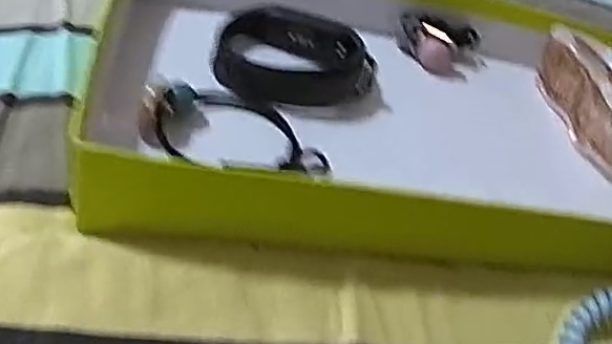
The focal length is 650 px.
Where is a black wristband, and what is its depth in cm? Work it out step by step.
Pixel: (339, 74)
Opposite edges: (215, 53), (373, 60)
Apparent size = √((373 − 215)² + (60 − 53)²) = 158 px
Real size ≈ 6.3 cm
Distance = focal length × real size / apparent size = 650 × 6.3 / 158 = 25.9 cm
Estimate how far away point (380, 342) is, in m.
0.19
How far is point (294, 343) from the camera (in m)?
0.18
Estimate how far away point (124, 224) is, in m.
0.19
